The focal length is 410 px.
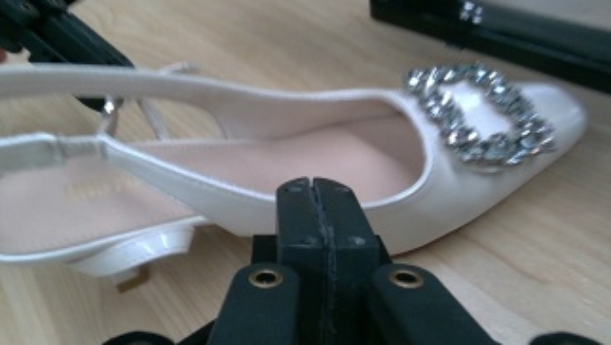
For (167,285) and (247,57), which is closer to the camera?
(167,285)

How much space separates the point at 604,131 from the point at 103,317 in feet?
0.792

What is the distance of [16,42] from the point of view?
162 mm

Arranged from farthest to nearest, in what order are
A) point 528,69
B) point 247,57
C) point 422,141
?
1. point 247,57
2. point 528,69
3. point 422,141

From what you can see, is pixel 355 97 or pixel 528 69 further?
pixel 528 69

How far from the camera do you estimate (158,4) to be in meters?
0.367

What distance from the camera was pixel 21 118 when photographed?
0.304 m

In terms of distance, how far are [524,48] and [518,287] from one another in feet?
0.417

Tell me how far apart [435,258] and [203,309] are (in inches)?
3.95

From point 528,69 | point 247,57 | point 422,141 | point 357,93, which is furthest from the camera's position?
point 247,57

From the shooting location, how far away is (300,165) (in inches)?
7.41

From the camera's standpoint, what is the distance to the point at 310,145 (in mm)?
192

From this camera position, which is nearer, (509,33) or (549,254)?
(549,254)

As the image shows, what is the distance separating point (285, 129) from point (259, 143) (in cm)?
1.3

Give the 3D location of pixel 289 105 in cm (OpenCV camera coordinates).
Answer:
(-0.7, -2.9, 17.8)

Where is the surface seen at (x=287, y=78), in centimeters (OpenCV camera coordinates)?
(-1.2, -5.9, 26.2)

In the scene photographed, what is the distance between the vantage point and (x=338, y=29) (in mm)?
283

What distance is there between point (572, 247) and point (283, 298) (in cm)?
14.2

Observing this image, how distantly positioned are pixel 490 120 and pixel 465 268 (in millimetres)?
58

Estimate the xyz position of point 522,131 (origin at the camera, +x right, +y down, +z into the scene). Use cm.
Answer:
(7.6, -1.4, 15.1)

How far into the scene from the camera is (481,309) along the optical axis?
0.505 ft

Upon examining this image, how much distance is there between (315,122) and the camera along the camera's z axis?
0.622 ft

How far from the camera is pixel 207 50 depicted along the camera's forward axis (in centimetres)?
30.3
